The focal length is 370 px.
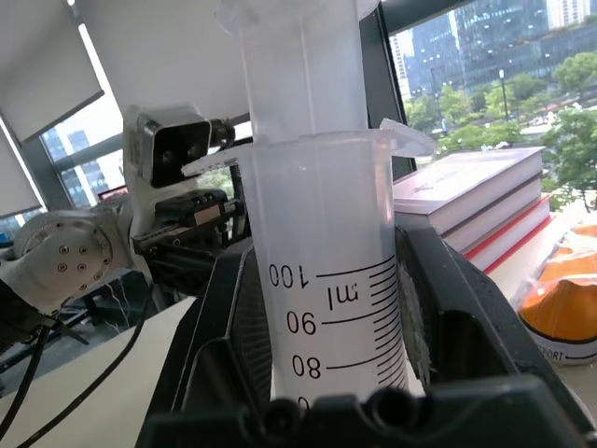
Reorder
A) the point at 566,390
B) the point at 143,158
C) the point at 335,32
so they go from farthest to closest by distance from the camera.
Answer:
the point at 143,158
the point at 335,32
the point at 566,390

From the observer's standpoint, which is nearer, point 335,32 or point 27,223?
point 335,32

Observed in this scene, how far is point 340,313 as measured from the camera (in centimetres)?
8.0

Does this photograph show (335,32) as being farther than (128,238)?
No

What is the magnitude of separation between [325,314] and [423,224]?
3.1 centimetres

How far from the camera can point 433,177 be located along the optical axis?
20.85 inches

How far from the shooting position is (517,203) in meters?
0.502

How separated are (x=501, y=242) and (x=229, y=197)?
1.326ft

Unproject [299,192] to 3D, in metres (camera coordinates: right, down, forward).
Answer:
(0.001, -0.006, 0.077)

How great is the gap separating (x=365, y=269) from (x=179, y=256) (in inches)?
5.47

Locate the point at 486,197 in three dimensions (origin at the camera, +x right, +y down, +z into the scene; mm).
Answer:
(241, -32, 458)

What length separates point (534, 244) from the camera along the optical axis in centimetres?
50.7

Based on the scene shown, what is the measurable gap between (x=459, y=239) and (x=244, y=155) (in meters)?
0.413

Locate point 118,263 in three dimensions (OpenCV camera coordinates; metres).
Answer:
(-0.134, 0.031, 0.282)

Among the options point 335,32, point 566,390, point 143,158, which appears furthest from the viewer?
point 143,158

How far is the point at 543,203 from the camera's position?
53.7 cm

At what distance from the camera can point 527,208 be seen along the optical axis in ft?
1.706

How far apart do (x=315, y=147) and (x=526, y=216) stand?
546 mm

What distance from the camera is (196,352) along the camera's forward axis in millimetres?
61

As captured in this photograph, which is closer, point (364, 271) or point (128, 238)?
point (364, 271)

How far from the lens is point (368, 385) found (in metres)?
0.086

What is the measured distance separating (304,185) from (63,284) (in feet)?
0.829

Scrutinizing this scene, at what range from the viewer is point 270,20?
7.8 cm
